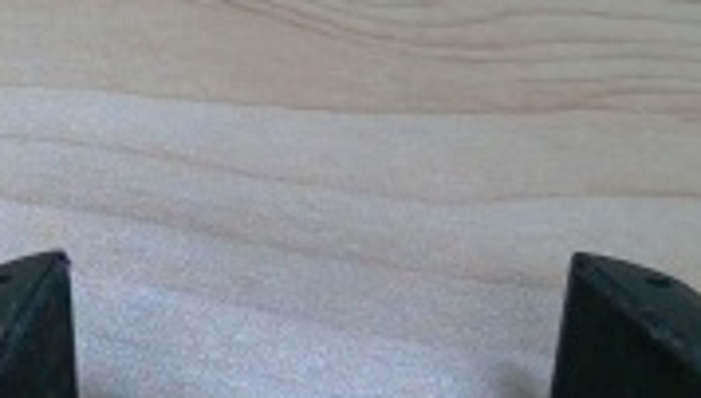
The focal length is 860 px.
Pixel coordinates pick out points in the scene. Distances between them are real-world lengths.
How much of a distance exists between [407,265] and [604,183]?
1.37 inches

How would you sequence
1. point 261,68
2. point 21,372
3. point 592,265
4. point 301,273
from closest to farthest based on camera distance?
point 21,372
point 592,265
point 301,273
point 261,68

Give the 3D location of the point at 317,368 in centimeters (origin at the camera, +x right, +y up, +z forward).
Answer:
(-0.5, -2.3, 11.4)

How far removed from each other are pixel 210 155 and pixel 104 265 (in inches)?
0.96

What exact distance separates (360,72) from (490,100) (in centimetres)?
2.1

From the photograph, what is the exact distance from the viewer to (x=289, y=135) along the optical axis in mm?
135

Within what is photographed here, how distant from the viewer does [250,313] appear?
0.384 ft

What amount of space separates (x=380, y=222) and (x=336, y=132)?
17mm

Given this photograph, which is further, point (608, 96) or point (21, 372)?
point (608, 96)

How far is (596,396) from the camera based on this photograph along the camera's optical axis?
90 mm

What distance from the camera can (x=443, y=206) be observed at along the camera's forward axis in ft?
0.429

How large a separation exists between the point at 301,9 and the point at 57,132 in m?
0.047

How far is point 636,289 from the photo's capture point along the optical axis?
0.090m

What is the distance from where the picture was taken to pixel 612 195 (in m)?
0.136

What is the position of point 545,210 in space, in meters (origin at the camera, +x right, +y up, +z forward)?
(0.028, -0.002, 0.133)

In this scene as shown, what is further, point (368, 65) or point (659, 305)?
point (368, 65)

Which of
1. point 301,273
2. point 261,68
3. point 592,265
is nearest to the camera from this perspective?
point 592,265

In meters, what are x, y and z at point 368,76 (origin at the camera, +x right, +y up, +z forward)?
(0.002, 0.019, 0.143)

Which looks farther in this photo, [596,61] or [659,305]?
[596,61]

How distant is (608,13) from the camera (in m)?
0.157

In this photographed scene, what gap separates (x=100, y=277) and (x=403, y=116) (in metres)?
0.054

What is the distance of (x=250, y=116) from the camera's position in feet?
0.446

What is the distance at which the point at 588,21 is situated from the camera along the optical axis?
0.510ft
